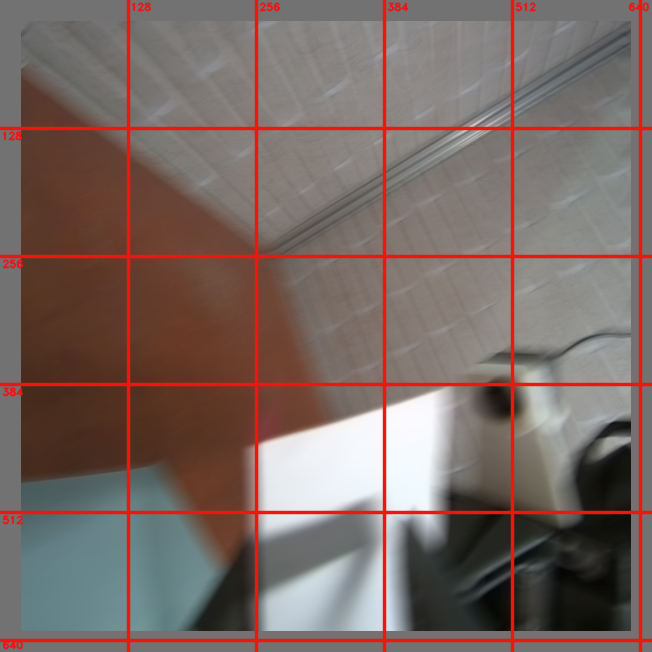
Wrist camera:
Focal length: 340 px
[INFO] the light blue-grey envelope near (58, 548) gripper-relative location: 17.8 centimeters left, 12.5 centimeters down and 8.3 centimeters forward.
